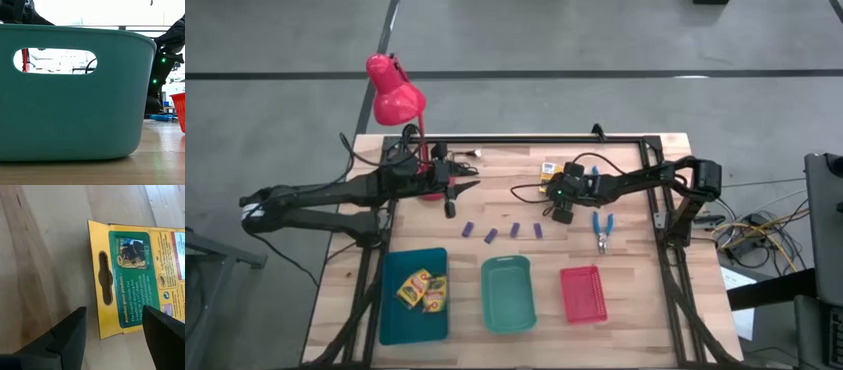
Input: What is the depth gap between the gripper fingertips and the lone crayon box at (153, 278), along the approach direction only?
Output: 0.024 metres
Input: Which side of the fingers is the lone crayon box at (153, 278) on, and how far over?
A) left by 0.026 metres
B) right by 0.026 metres
Output: B
